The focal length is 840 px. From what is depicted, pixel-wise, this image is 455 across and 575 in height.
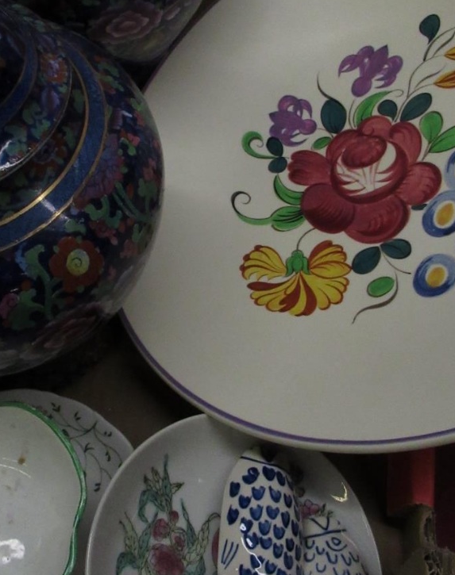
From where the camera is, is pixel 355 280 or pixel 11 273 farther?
pixel 355 280

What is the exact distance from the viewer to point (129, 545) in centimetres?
60

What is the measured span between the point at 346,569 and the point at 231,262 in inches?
9.6

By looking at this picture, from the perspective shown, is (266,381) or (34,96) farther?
(266,381)

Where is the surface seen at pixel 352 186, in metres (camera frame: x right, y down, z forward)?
(0.10, -0.08, 0.70)

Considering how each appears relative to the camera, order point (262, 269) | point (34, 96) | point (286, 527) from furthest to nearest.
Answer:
point (262, 269) → point (286, 527) → point (34, 96)

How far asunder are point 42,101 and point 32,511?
1.07 feet

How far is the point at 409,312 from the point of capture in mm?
622

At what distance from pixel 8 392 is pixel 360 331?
0.28 metres

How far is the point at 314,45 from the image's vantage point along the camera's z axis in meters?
0.76

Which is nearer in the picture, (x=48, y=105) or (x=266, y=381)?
(x=48, y=105)

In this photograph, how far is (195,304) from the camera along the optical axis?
2.14 feet

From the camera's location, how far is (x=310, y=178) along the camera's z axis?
0.71 metres

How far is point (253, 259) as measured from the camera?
678 millimetres

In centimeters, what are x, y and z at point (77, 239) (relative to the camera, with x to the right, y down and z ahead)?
(-8, -3, 46)

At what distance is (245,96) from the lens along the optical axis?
752 mm

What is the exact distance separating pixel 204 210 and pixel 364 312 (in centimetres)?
16

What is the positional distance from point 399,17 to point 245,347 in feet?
1.11

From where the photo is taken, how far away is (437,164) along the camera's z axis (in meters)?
0.69

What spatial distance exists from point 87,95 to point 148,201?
7 cm

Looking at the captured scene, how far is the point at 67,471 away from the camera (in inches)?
24.2

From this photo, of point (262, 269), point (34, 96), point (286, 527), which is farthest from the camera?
point (262, 269)

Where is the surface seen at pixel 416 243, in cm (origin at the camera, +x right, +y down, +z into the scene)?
(15, -3, 66)
